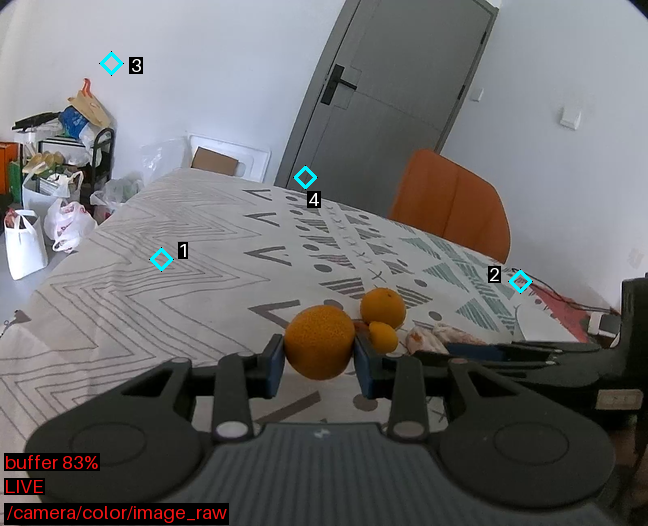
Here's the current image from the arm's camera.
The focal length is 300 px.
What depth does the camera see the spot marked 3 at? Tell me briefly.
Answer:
Around 1051 mm.
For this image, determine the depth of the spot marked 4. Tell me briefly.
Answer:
Depth: 1674 mm.
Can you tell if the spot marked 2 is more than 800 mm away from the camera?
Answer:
Nope.
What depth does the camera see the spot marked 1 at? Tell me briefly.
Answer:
223 mm from the camera.
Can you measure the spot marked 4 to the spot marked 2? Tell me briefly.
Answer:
1369 mm or so.
